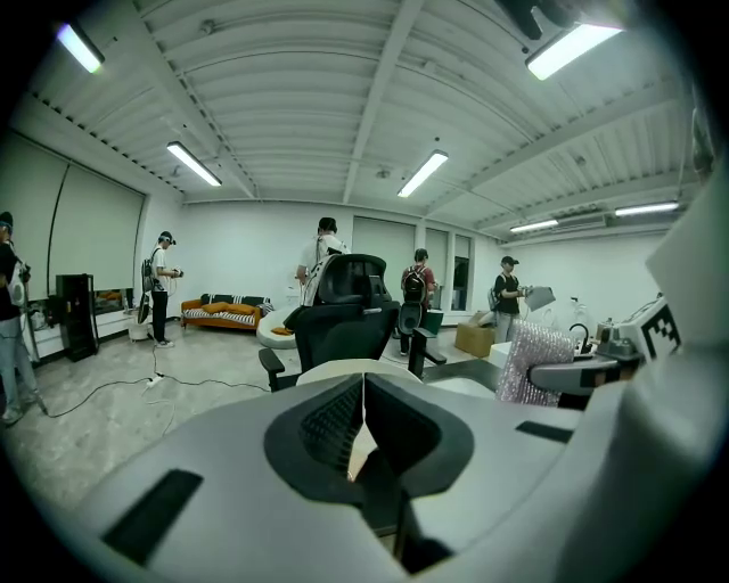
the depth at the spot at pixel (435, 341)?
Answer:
Measured from the camera, the spot at pixel (435, 341) is 10.7 feet away.
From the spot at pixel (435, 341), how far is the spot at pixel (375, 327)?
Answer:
distance from the spot at pixel (435, 341) to the spot at pixel (375, 327) is roughly 9.8 feet
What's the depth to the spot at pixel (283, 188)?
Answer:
The estimated depth of the spot at pixel (283, 188) from the camera is 10.0 feet.
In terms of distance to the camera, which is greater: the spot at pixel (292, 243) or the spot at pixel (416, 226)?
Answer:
Comparing the spot at pixel (292, 243) with the spot at pixel (416, 226), the object at greater depth is the spot at pixel (416, 226).
